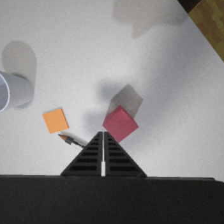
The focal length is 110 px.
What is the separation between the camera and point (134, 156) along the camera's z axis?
0.958ft

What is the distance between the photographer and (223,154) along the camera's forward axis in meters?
0.286

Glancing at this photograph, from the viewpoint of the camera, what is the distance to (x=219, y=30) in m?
1.083

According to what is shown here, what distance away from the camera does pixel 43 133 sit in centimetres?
28.6

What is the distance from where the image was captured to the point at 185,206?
38mm

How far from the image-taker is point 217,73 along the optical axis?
0.254 metres

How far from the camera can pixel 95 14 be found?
9.26 inches

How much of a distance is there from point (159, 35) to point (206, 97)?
0.535ft

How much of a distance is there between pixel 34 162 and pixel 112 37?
376 millimetres

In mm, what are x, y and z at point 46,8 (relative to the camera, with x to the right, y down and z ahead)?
(-140, -219, 233)

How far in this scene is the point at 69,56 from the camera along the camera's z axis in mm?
250

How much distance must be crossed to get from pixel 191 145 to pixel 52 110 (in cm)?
34.4

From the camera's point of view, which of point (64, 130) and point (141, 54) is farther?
point (64, 130)

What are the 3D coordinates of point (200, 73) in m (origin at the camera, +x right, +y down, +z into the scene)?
(0.176, -0.078, 0.254)

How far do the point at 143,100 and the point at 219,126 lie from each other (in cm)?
17.2
